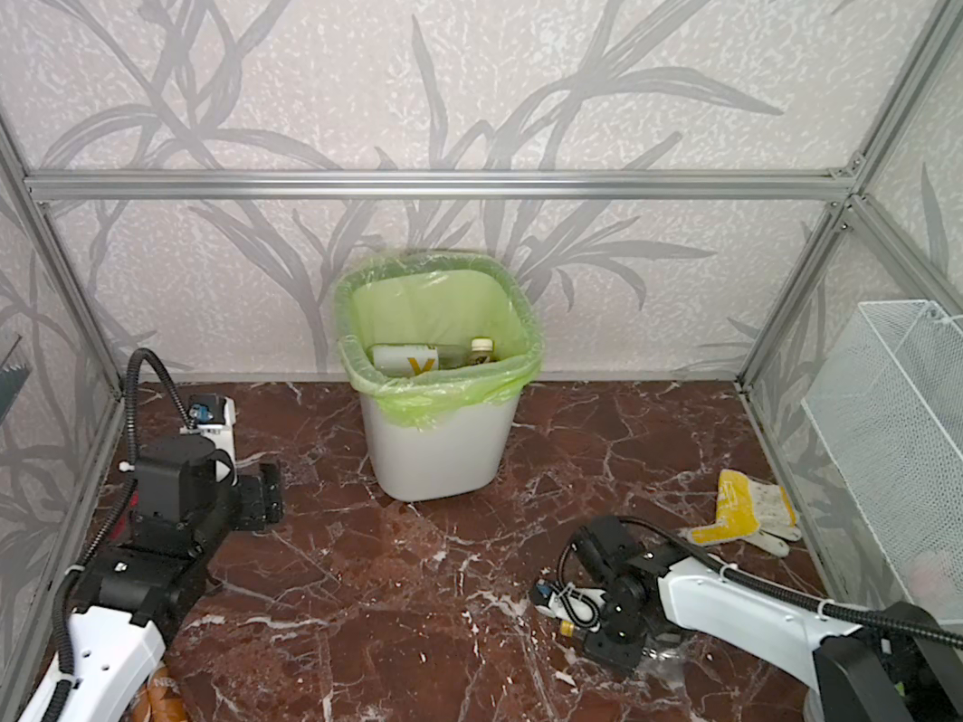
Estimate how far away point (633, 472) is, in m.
1.109
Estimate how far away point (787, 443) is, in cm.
118.2
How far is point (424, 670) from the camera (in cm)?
90.0
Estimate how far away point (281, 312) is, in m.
1.173
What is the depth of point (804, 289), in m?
1.101
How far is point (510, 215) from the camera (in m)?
1.042
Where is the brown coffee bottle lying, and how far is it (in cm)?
(165, 714), 80.7 cm
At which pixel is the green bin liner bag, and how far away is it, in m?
(449, 301), 1.008 m
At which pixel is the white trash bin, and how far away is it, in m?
(405, 462), 0.977 m
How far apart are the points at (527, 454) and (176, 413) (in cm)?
62.5
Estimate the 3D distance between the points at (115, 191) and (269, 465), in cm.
56.3
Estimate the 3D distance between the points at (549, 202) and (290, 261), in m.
0.424
